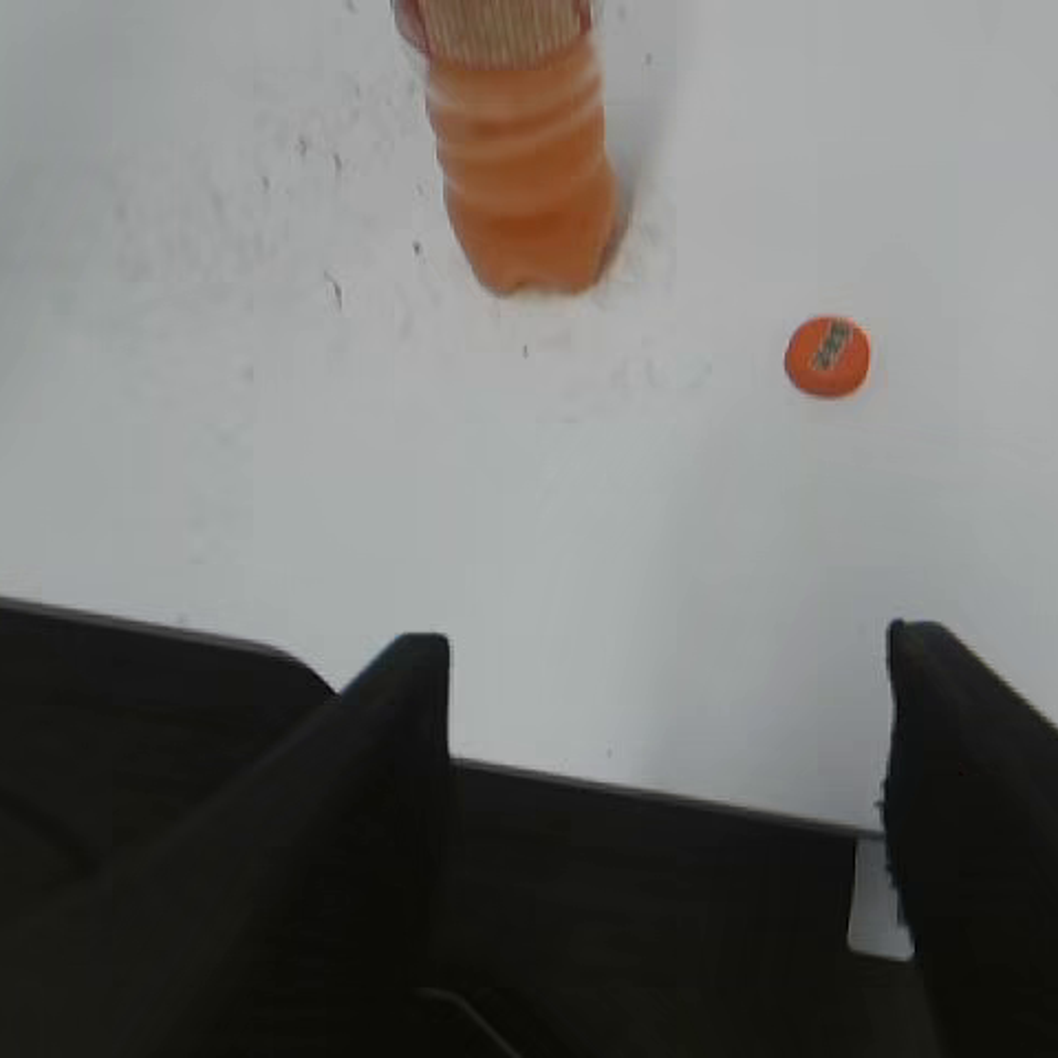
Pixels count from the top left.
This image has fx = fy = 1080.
Determine the physical width of the cap. (in m)
=> Roughly 0.030 m.
